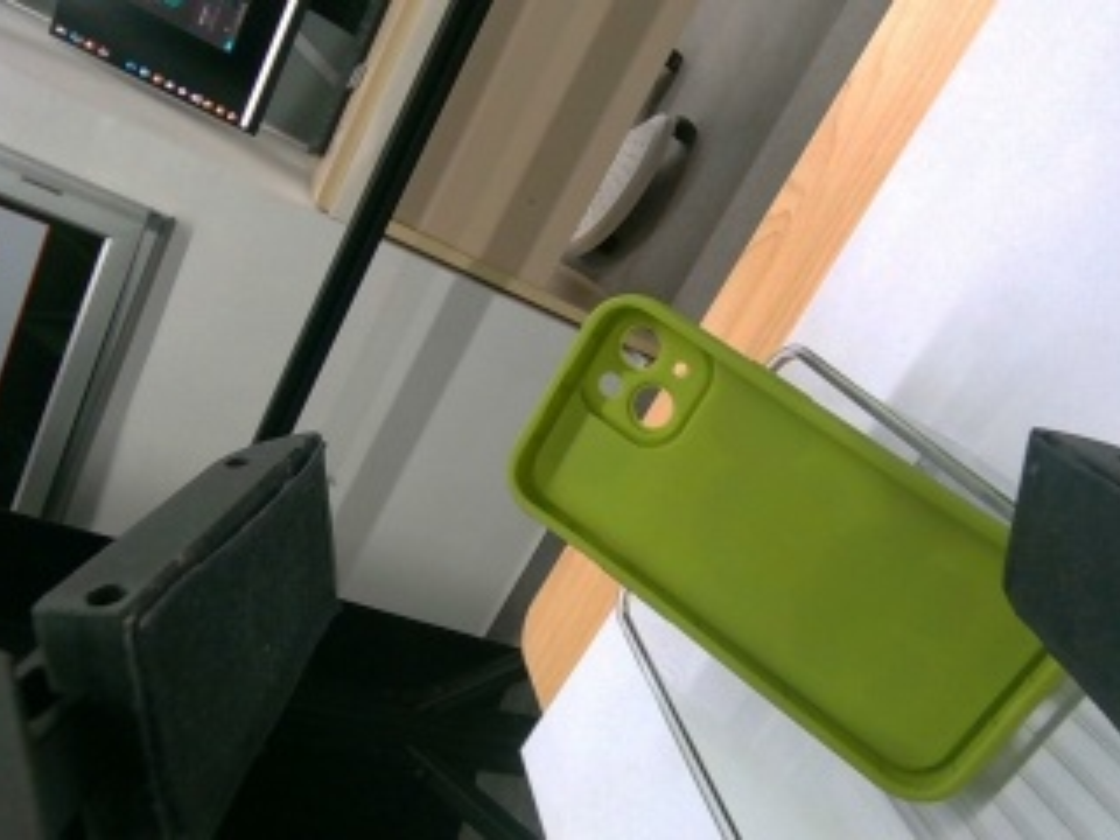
Input: In the picture, would the monitor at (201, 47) be moved right or left to get to the green case at (789, 540)?
A: left
B: right
Output: B
Input: Is the green case at (789, 540) farther from the camera or closer to it than the monitor?
A: farther
B: closer
Output: B
Input: is the green case at (789, 540) more than 0.2 m across
A: No
B: Yes
Output: A
